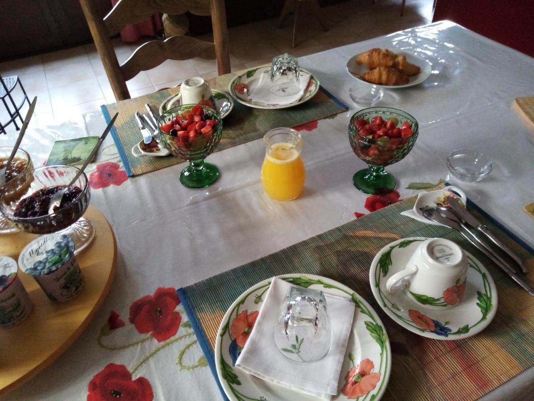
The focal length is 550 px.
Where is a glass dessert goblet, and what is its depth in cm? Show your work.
Location: (381, 145)
Opposite edges: (370, 192), (389, 108)
Size in pixels = √((389 - 370)² + (192 - 108)²) = 86 px
Actual size ≈ 13.1 cm
Depth = focal length × actual size / size in pixels = 550 × 13.1 / 86 = 83.8 cm
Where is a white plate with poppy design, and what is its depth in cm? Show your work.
Location: (429, 318)
Opposite edges: (369, 272), (491, 318)
Size in pixels = √((491 - 369)² + (318 - 272)²) = 130 px
Actual size ≈ 16.0 cm
Depth = focal length × actual size / size in pixels = 550 × 16.0 / 130 = 67.7 cm
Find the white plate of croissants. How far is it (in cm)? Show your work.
Location: (389, 68)
Opposite edges: (346, 65), (430, 70)
Size in pixels = √((430 - 346)² + (70 - 65)²) = 84 px
Actual size ≈ 17.0 cm
Depth = focal length × actual size / size in pixels = 550 × 17.0 / 84 = 111.3 cm
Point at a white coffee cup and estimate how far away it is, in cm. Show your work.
Location: (433, 275)
Opposite edges: (393, 293), (465, 256)
Size in pixels = √((465 - 393)² + (293 - 256)²) = 81 px
Actual size ≈ 9.8 cm
Depth = focal length × actual size / size in pixels = 550 × 9.8 / 81 = 66.5 cm
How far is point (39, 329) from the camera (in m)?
0.662
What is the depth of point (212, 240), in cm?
79.4
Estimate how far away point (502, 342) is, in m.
0.650
